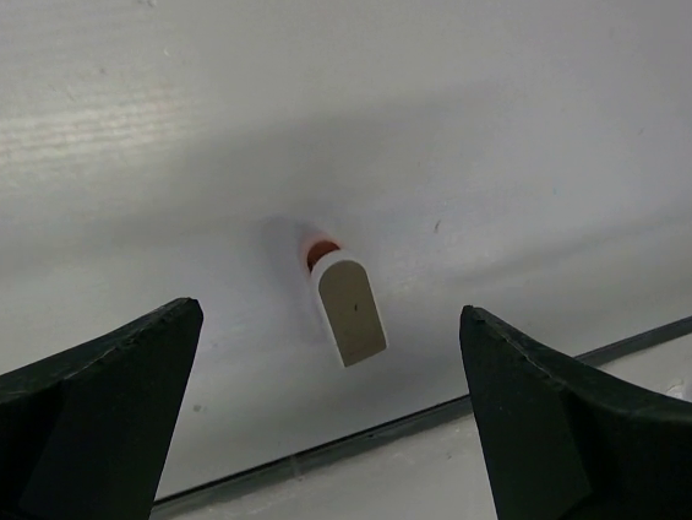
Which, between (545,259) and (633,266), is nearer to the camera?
(545,259)

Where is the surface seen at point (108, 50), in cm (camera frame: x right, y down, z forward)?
(-10.2, -9.0, 20.5)

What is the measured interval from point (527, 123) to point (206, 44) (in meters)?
0.174

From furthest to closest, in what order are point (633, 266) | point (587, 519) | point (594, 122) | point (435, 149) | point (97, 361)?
point (633, 266) → point (594, 122) → point (435, 149) → point (97, 361) → point (587, 519)

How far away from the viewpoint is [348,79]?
0.774ft

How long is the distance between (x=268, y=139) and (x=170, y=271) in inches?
3.12

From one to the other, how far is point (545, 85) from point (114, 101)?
8.77 inches

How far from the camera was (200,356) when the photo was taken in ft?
0.803

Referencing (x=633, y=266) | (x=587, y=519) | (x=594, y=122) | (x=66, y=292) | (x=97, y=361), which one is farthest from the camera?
(x=633, y=266)

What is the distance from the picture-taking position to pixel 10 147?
0.202 meters

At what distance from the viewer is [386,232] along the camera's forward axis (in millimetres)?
259

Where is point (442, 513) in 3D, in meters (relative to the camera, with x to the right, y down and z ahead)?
(0.062, 0.162, 0.307)

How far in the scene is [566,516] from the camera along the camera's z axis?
0.077m

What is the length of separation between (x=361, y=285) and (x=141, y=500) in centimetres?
13.1

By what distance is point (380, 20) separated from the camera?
0.234 metres

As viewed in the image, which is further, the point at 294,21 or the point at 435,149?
the point at 435,149

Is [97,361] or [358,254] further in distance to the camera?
[358,254]

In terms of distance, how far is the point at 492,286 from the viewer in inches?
11.24

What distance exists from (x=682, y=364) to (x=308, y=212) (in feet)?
0.962

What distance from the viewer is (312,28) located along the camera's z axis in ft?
0.742

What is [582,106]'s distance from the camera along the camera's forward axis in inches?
10.88

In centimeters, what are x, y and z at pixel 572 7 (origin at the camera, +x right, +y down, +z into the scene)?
(12.5, -13.9, 26.2)

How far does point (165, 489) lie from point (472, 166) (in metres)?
0.241
